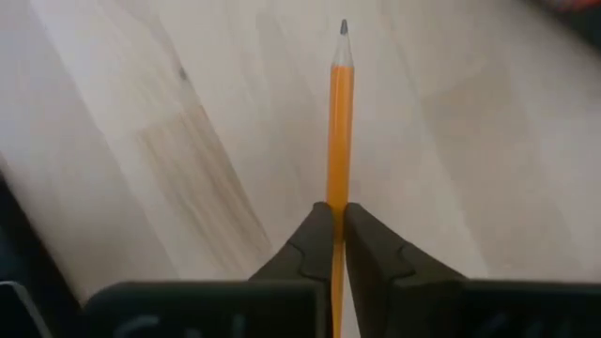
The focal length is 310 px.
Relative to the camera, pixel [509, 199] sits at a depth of 15 centimetres.
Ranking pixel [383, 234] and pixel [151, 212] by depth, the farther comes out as pixel [151, 212].
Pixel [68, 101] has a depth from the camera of 13 centimetres.
